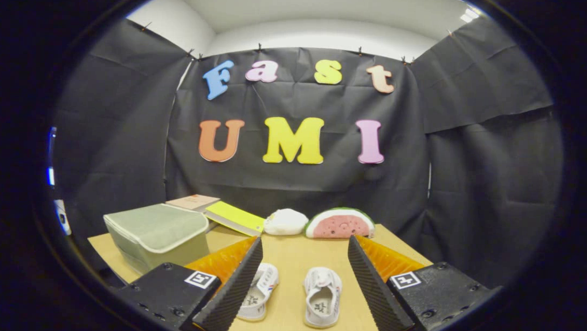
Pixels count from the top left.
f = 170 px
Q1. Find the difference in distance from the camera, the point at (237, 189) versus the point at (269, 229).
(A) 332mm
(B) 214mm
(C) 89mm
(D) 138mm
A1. A

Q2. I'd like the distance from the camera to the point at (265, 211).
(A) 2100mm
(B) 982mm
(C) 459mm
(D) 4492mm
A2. B

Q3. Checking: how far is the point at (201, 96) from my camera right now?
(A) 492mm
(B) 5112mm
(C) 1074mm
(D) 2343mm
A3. C

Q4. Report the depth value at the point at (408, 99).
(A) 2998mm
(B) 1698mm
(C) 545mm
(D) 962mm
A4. D

